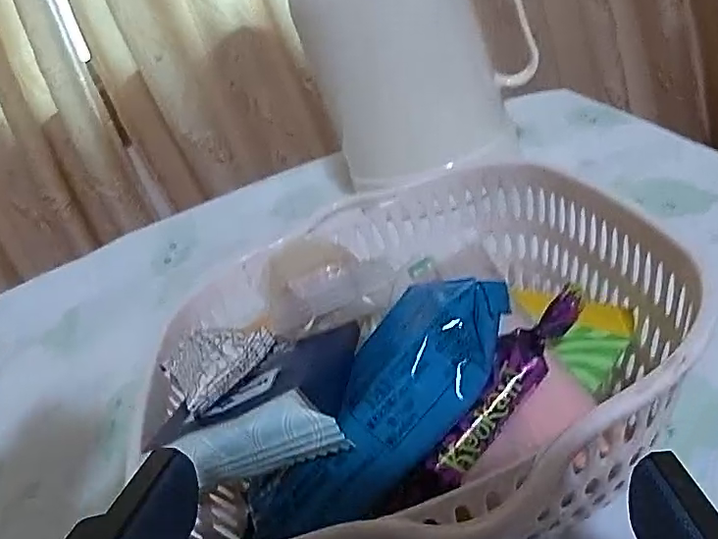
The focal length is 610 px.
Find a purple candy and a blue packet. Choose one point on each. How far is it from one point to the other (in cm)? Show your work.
Purple candy: pixel (497, 399), depth ≈ 15.2 cm
Blue packet: pixel (419, 369), depth ≈ 14.0 cm
Offset in the image plane ≈ 2.2 cm
Depth offset = 15.2 - 14.0 = 1.2 cm
Distance = sqrt(offset in the image plane^2 + depth offset^2) = sqrt(2.2^2 + 1.2^2) = 2.5 cm
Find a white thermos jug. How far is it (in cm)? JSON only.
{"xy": [399, 34], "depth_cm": 35.1}
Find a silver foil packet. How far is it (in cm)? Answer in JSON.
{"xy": [213, 364], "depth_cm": 15.2}
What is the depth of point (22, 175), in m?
0.89
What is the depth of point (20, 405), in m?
0.36
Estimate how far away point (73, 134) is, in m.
0.82
